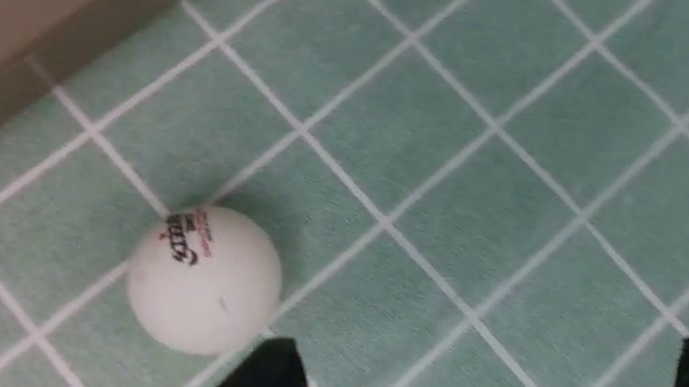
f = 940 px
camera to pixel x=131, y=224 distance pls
286 millimetres

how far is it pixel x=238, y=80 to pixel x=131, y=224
54 millimetres

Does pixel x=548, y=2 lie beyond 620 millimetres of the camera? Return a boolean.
False

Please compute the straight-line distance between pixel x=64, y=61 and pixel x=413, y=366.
130 millimetres

